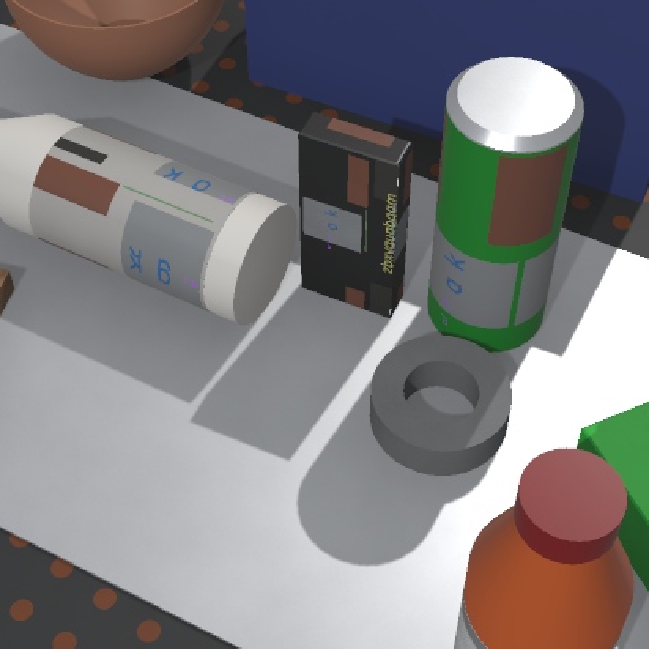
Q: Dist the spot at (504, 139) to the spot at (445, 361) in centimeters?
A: 11.7
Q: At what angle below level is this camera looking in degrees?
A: 52
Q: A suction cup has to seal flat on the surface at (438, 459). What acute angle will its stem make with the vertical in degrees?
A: 89
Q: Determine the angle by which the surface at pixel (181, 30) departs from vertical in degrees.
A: 9
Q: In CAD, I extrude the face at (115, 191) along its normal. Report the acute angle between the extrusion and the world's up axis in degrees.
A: 25
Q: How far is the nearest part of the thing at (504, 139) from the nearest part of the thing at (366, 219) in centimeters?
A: 1.2
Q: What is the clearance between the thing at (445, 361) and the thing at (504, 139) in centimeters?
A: 0.6
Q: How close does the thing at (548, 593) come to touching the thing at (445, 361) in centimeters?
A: 7.9
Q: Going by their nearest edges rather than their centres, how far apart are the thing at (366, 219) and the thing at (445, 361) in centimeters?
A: 2.7
